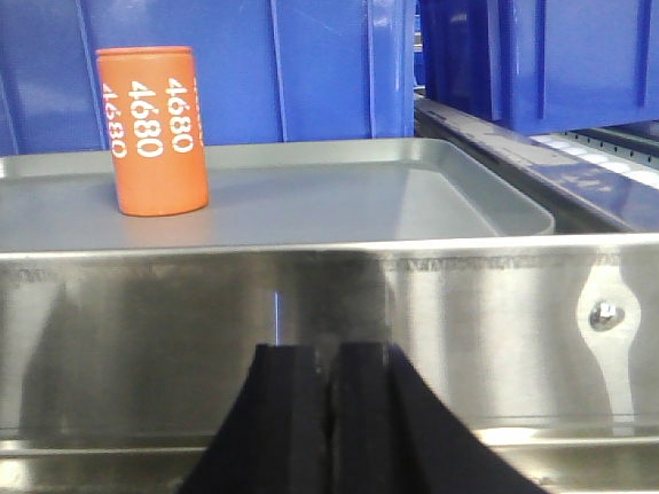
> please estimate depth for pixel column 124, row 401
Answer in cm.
Roughly 16.0 centimetres
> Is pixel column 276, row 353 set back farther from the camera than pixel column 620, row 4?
No
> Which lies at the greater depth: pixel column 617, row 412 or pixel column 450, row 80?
Pixel column 450, row 80
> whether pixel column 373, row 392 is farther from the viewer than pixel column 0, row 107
No
